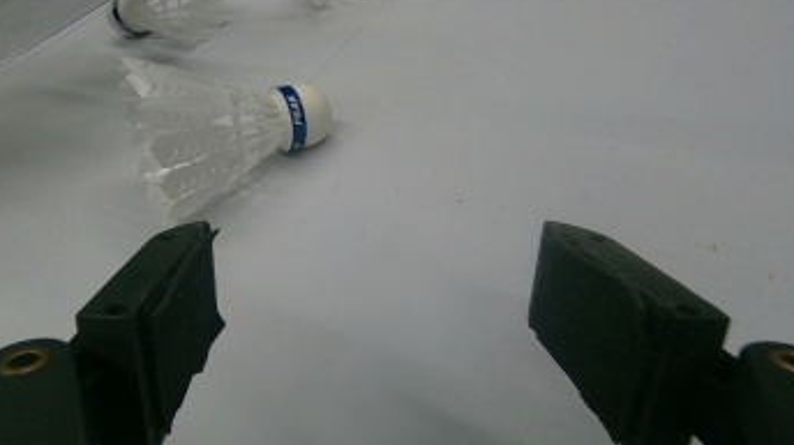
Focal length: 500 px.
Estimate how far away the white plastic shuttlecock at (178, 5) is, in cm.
31.5
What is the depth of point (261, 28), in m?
0.31
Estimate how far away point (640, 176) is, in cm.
16.8
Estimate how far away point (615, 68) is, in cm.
21.4
